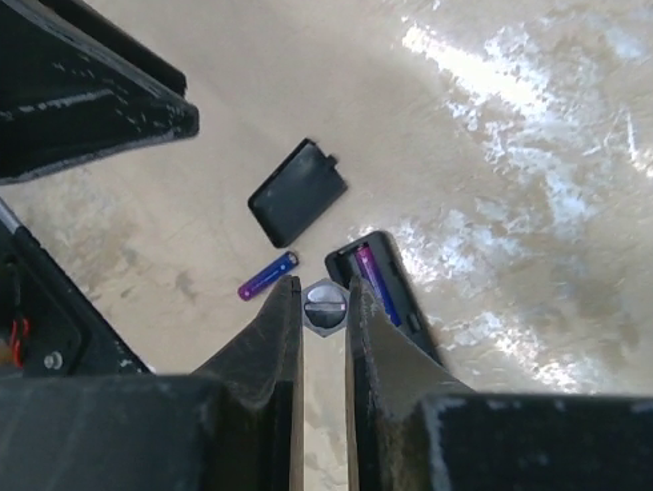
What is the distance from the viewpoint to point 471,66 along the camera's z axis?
253mm

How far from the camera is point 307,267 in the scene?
30.4 centimetres

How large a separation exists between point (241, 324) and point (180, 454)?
29.5cm

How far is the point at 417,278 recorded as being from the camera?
0.885ft

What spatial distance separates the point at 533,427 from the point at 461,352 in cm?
23.7

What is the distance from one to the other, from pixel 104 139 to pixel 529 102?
0.610 feet

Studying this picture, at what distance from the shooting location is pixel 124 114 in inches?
7.65

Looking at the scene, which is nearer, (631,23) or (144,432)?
(144,432)

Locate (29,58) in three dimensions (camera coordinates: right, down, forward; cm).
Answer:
(-9.7, -6.2, 16.9)

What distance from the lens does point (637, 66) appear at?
0.715 ft

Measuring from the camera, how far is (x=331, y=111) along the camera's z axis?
11.55 inches

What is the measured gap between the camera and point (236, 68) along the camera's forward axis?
1.073ft

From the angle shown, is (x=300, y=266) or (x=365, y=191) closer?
(x=365, y=191)

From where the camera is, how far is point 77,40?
17.3cm

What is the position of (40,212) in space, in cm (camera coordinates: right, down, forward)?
(-23.7, -2.7, 43.4)

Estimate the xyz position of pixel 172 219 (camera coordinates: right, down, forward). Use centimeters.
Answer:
(-10.5, -1.8, 35.7)

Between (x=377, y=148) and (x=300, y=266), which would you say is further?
(x=300, y=266)

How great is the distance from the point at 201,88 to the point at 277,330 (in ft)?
0.906

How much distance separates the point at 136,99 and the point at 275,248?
140 millimetres

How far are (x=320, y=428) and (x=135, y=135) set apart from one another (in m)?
0.191

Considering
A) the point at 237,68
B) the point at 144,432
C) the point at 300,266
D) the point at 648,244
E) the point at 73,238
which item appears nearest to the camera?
the point at 144,432

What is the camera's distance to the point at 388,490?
0.057 m

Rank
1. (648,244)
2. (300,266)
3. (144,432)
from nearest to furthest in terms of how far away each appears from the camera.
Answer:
(144,432) < (648,244) < (300,266)
